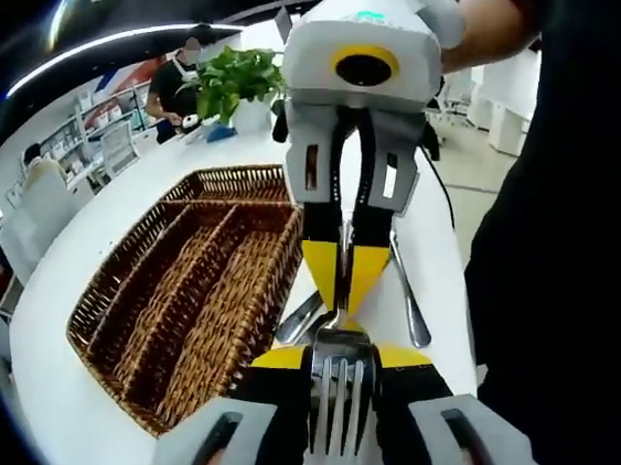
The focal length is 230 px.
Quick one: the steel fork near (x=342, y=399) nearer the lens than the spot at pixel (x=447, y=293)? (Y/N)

Y.

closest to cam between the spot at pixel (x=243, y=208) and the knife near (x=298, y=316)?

knife near (x=298, y=316)

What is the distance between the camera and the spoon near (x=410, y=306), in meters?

0.192

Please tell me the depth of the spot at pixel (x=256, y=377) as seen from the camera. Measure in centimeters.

7.7

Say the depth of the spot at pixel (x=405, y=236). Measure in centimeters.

26.8

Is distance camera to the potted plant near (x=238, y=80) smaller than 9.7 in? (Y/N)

N.

